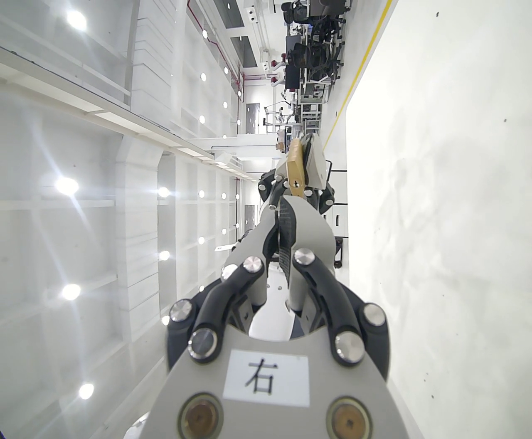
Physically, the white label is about 2.2 centimeters in length.
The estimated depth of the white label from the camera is 5.3 centimeters.
